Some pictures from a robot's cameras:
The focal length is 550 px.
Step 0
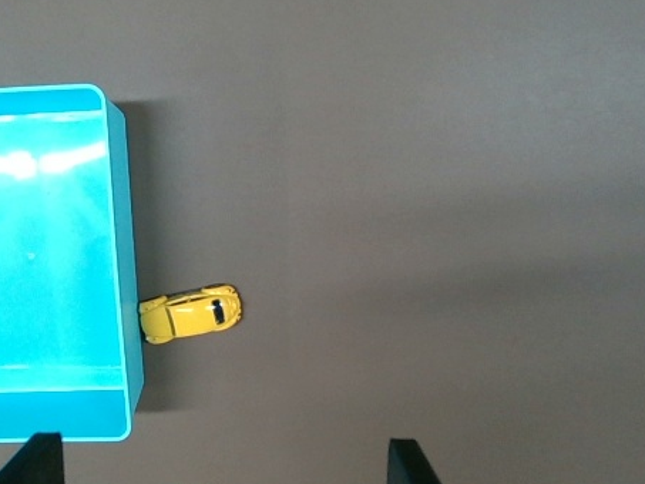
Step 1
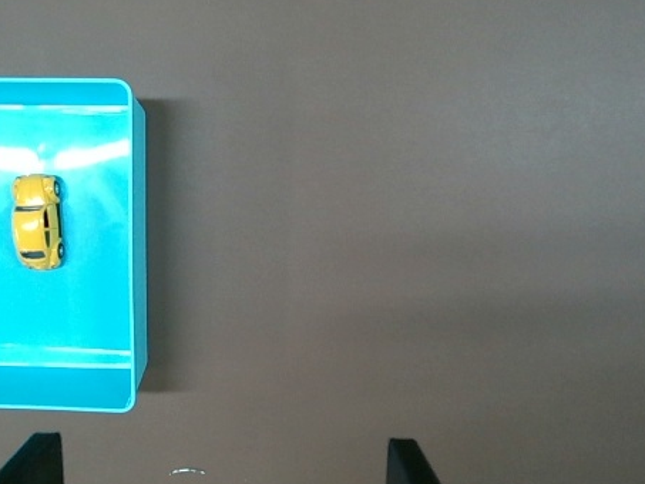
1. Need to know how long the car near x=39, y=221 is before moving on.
about 0.103 m
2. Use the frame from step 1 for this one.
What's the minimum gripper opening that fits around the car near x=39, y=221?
about 0.049 m
